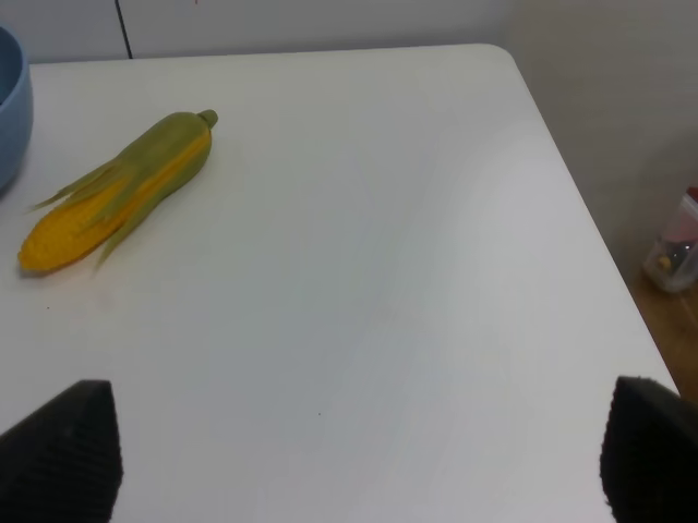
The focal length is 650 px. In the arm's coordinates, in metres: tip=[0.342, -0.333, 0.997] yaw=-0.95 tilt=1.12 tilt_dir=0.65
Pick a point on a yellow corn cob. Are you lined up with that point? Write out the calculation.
Yellow corn cob: pixel (112, 198)
Where the gripper would land if it went straight down: below the image
Gap right in the image ≈ -0.187 m
Gap up in the image ≈ 0.300 m
Image right, in the arm's axes = (cos(yaw), sin(yaw)) = (cos(-0.95), sin(-0.95)) = (0.582, -0.813)
Image up, in the arm's axes = (-sin(yaw), cos(yaw)) = (0.813, 0.582)
Move = gap right · image right + gap up · image up = -0.187 · (0.582, -0.813) + 0.300 · (0.813, 0.582) = (0.135, 0.327) m
Target = tip + move = (0.342, -0.333) + (0.135, 0.327) = (0.477, -0.006) m
Distance to move = √(0.135² + 0.327²) = 0.354 m
Lined up (within 0.02 m)? 0.354 ≥ 0.02, so no
